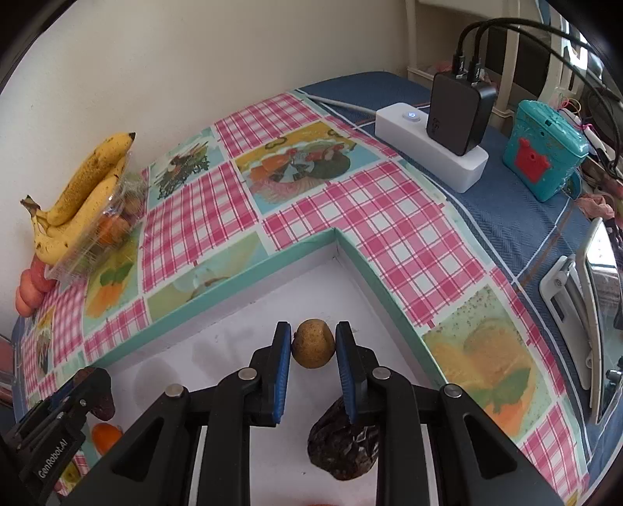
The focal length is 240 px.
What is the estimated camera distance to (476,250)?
0.146m

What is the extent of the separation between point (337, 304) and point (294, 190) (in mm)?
99

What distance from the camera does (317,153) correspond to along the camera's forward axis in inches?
8.34

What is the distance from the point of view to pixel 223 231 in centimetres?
18.4

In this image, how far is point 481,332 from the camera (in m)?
0.123

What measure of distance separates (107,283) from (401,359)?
288 millimetres

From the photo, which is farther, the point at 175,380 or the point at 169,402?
the point at 175,380

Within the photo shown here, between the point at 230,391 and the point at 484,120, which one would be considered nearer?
the point at 230,391

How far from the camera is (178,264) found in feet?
0.587

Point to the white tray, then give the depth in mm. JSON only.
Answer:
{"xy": [249, 323], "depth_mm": 150}

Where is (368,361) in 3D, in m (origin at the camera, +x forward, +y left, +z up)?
(0.084, -0.022, -0.036)

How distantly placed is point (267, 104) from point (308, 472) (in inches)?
16.27

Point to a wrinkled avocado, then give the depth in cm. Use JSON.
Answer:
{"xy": [345, 448], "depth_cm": 8.2}

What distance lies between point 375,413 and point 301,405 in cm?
7.5

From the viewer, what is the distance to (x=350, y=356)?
0.279 feet

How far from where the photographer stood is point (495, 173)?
0.578 feet

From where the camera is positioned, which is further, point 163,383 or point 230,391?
point 163,383

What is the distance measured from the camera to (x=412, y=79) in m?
0.329

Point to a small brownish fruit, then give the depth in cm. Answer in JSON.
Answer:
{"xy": [314, 343], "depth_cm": 11.2}

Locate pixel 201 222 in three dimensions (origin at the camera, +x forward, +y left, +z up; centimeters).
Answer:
(19.5, 9.7, 4.0)
